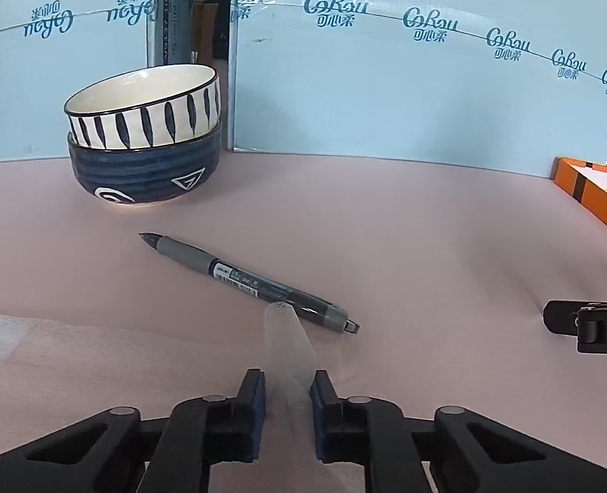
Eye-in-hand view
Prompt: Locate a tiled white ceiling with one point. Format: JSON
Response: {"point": null}

